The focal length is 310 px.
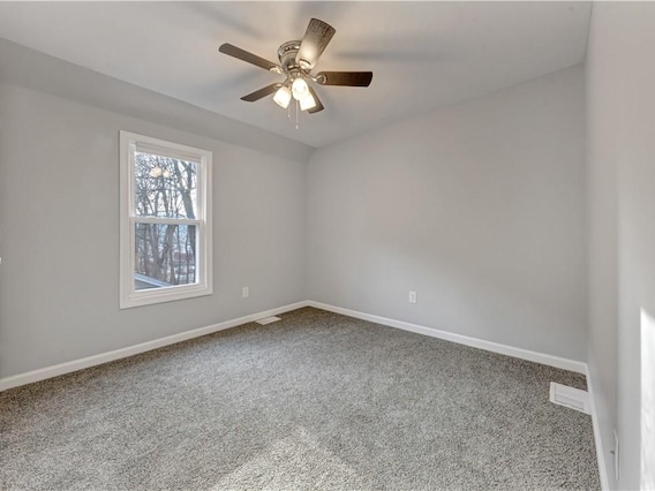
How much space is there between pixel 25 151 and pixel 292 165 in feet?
9.26

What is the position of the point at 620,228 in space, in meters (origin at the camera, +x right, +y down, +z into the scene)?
(1.11, -0.06, 1.23)

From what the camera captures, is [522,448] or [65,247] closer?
[522,448]

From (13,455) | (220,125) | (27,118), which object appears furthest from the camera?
(220,125)

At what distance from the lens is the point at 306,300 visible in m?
4.65

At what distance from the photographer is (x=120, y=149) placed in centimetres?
269

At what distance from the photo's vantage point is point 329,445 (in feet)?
5.46

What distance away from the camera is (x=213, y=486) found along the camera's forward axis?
4.51 feet

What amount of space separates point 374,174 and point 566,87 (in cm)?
189

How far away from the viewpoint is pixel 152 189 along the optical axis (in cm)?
301

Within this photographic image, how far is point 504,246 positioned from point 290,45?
8.13 feet

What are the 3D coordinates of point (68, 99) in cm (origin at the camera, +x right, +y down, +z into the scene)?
(-208, -117, 237)

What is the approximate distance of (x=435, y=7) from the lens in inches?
73.1

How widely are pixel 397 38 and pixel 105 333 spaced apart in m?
3.31

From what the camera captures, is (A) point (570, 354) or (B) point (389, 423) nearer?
(B) point (389, 423)

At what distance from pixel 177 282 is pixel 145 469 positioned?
2.05 meters

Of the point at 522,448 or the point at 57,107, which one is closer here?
the point at 522,448

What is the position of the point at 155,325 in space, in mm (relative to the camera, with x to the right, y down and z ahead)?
(-1709, 793, 2965)

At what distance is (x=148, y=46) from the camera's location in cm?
208

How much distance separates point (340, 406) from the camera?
6.72 ft

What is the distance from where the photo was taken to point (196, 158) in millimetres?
3293

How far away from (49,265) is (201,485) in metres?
2.09

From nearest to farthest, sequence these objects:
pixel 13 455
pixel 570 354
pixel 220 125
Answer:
1. pixel 13 455
2. pixel 570 354
3. pixel 220 125
